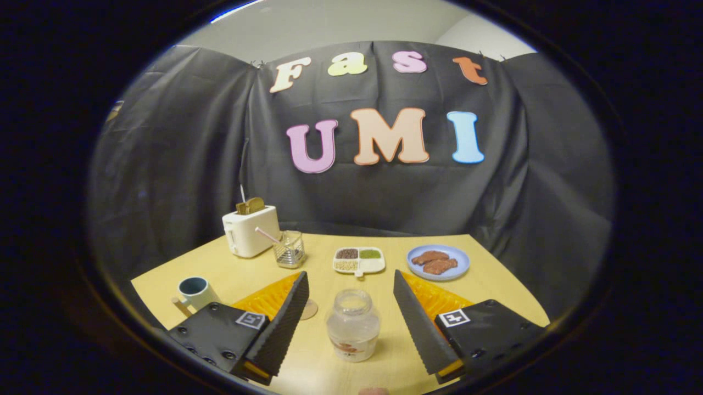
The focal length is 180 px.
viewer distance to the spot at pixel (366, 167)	84.4 cm
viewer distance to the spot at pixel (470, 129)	66.8 cm
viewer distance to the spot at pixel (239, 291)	36.8 cm
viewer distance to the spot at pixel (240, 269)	46.9 cm
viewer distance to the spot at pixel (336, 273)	48.0 cm
